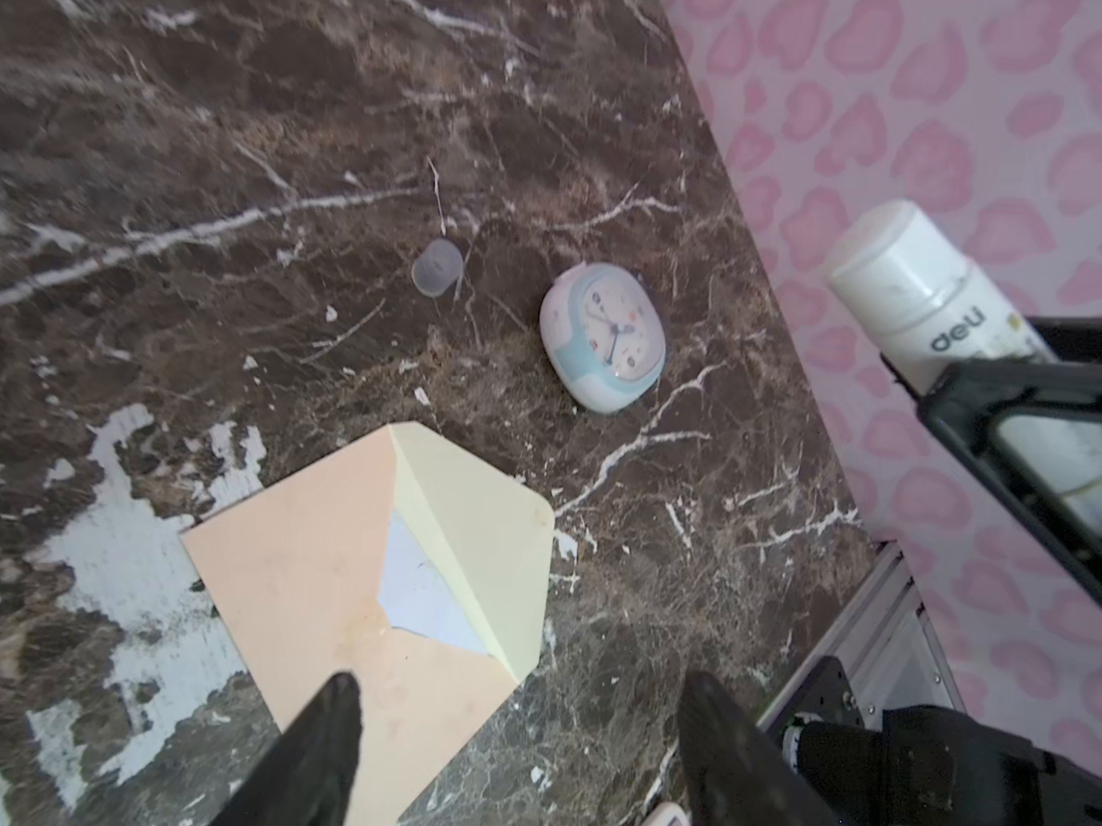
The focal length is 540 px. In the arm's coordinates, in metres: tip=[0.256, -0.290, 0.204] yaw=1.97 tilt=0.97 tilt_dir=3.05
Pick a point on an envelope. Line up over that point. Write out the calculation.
Envelope: at (375, 570)
Spot straight below the gripper: (268, 644)
Error right in the image ~ 0.048 m
Error up in the image ~ 0.032 m
Image right, in the arm's axes = (cos(yaw), sin(yaw)) = (cos(1.97), sin(1.97)) = (-0.389, 0.921)
Image up, in the arm's axes = (-sin(yaw), cos(yaw)) = (-0.921, -0.389)
Move = error right * image right + error up * image up = 0.048 * (-0.389, 0.921) + 0.032 * (-0.921, -0.389) = (-0.048, 0.032) m
New position = tip + move = (0.256, -0.290) + (-0.048, 0.032) = (0.208, -0.258) m
Distance to move = sqrt((-0.048)**2 + 0.032**2) = 0.058 m
Lined up before the move (within 0.02 m)? 0.058 >= 0.02, so no
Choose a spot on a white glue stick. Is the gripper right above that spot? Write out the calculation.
White glue stick: at (931, 310)
Spot straight below the gripper: (268, 644)
Error right in the image ~ 0.078 m
Error up in the image ~ 0.072 m
Image right, in the arm's axes = (cos(yaw), sin(yaw)) = (cos(1.97), sin(1.97)) = (-0.389, 0.921)
Image up, in the arm's axes = (-sin(yaw), cos(yaw)) = (-0.921, -0.389)
Move = error right * image right + error up * image up = 0.078 * (-0.389, 0.921) + 0.072 * (-0.921, -0.389) = (-0.097, 0.044) m
New position = tip + move = (0.256, -0.290) + (-0.097, 0.044) = (0.159, -0.246) m
Distance to move = sqrt((-0.097)**2 + 0.044**2) = 0.107 m
Lined up (within 0.02 m)? 0.107 >= 0.02, so no
